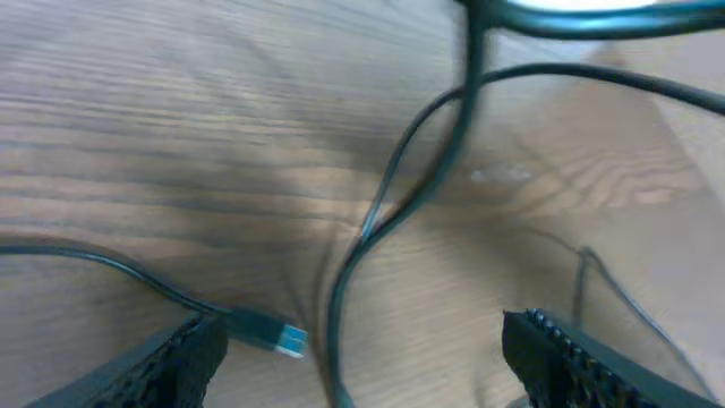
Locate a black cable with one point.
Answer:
(386, 181)

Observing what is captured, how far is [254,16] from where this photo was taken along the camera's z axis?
0.28 meters

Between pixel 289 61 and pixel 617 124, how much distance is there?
0.51 metres

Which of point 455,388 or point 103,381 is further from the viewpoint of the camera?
point 455,388

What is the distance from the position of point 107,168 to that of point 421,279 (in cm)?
19.2

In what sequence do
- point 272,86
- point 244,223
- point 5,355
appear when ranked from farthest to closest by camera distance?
point 272,86 → point 244,223 → point 5,355

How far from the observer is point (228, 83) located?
24.4cm

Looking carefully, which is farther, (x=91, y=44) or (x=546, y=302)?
(x=546, y=302)

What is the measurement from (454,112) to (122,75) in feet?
0.88

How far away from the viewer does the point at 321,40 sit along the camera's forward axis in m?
0.31

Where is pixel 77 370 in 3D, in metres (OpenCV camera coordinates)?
(-0.115, 0.066, 0.145)

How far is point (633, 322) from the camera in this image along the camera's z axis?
1.109 feet

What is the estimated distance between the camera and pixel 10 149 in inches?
6.64

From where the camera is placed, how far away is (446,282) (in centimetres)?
25.4

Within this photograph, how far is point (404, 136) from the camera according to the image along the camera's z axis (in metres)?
0.30

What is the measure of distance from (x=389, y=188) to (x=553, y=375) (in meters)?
0.20

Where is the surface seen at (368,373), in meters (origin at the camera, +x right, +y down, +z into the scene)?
(0.001, 0.092, 0.200)

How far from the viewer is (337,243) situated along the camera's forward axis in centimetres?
22.8
